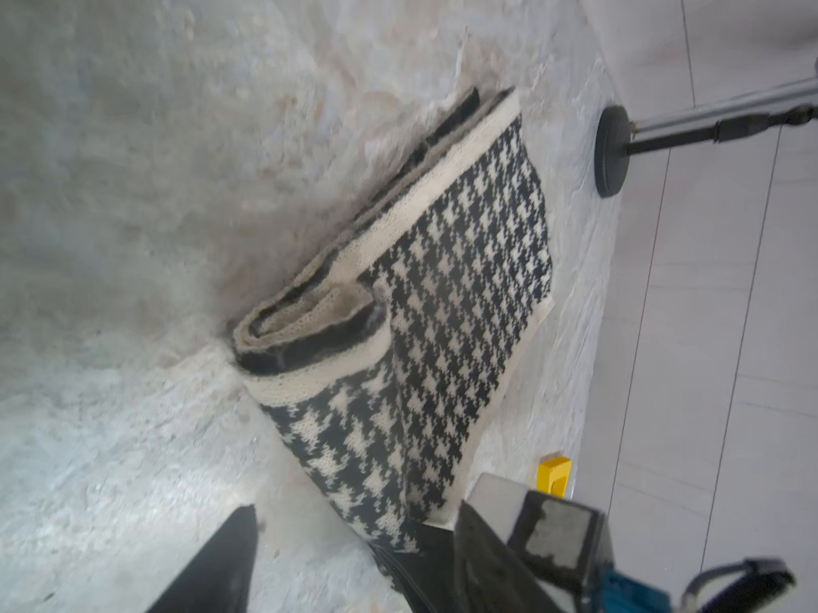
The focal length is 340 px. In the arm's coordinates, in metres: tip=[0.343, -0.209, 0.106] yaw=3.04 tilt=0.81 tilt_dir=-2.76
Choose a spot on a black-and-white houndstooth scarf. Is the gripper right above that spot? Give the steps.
Black-and-white houndstooth scarf: pixel (400, 273)
Spot straight below the gripper: (226, 413)
Error right in the picture ≈ 0.106 m
Error up in the picture ≈ 0.061 m
Picture right, in the arm's axes = (cos(yaw), sin(yaw)) = (cos(3.04), sin(3.04)) = (-0.995, 0.101)
Picture up, in the arm's axes = (-sin(yaw), cos(yaw)) = (-0.101, -0.995)
Move = error right * picture right + error up * picture up = 0.106 * (-0.995, 0.101) + 0.061 * (-0.101, -0.995) = (-0.112, -0.050) m
New position = tip + move = (0.343, -0.209) + (-0.112, -0.050) = (0.231, -0.259) m
Distance to move = sqrt((-0.112)^2 + (-0.050)^2) = 0.123 m
Lined up (within 0.02 m)? 0.123 >= 0.02, so no
